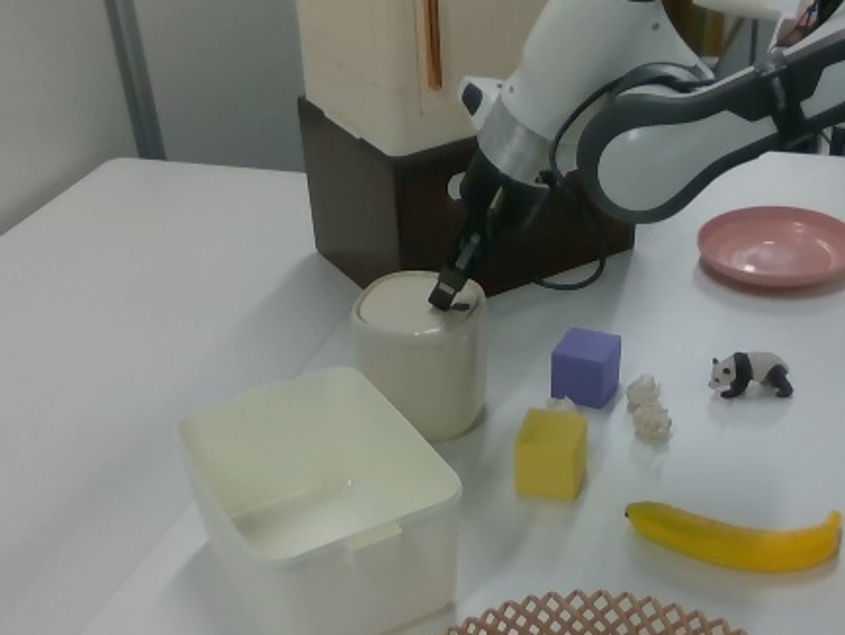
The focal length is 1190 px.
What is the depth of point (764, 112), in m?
0.872
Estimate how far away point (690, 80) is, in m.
0.954
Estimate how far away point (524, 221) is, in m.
1.086
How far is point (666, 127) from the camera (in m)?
0.892
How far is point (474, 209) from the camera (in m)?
1.079
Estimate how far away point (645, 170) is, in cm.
90.5
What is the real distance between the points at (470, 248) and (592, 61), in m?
0.208
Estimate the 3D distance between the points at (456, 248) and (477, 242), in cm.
4.8
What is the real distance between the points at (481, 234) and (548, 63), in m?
0.174
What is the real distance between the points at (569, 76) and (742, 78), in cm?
15.2
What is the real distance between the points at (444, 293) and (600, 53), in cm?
29.6
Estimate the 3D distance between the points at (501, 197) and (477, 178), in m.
0.028
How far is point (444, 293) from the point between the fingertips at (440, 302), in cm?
2.7
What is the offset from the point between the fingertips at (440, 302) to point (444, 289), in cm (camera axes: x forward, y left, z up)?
-2.8, -0.3, 1.0
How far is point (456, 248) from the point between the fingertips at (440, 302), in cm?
7.3
